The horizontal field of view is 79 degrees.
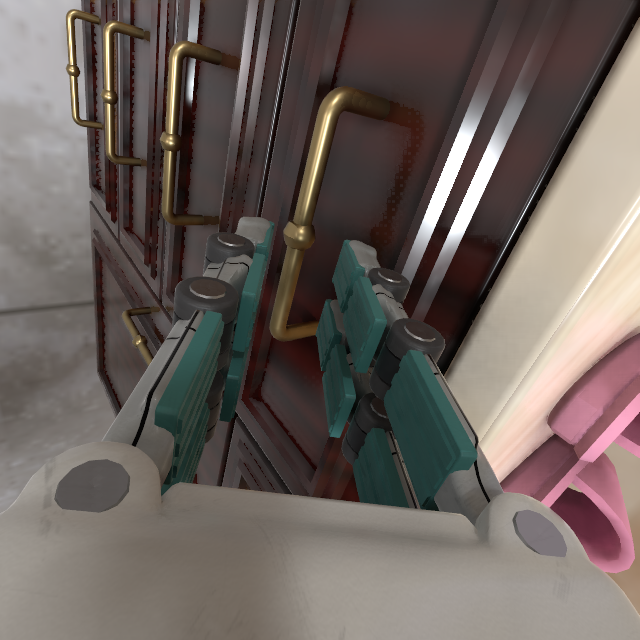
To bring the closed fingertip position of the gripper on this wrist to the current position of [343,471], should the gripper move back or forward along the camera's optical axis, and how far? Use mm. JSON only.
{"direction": "forward", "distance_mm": 81}

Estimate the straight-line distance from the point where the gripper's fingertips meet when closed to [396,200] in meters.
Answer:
0.071

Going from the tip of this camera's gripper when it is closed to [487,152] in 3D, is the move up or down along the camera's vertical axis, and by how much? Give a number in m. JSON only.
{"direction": "up", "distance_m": 0.055}

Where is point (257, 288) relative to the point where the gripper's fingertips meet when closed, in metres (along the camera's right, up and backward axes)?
(-0.008, 0.003, 0.046)

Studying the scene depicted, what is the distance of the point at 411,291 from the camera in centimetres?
17.3

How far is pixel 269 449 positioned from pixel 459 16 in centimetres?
28.1

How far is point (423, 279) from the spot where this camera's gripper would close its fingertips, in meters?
0.058

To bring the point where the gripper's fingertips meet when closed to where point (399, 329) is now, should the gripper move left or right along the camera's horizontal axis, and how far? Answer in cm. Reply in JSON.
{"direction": "right", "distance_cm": 3.0}

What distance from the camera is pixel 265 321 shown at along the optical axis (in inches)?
10.55

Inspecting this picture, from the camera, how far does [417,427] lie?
85mm

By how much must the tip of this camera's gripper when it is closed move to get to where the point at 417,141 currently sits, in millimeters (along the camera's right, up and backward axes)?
(50, 70, -15)

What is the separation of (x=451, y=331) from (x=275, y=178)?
0.149 m

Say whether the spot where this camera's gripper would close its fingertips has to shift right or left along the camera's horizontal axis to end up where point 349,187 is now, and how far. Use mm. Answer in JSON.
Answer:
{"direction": "right", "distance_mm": 24}

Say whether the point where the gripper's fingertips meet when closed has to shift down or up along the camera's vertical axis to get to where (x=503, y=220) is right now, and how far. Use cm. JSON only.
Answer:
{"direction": "up", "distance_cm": 3.1}

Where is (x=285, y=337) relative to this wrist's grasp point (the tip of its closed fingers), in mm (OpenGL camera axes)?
(-10, -15, -67)

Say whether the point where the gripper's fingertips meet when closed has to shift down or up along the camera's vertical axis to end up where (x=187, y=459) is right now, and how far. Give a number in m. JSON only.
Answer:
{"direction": "down", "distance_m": 0.036}

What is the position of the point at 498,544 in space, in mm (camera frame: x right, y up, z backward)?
(25, -32, -54)

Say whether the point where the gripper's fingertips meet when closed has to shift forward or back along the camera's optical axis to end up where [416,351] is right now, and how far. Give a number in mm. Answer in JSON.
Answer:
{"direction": "back", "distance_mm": 53}

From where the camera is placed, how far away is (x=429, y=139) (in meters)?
0.160

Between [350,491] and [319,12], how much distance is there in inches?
10.17
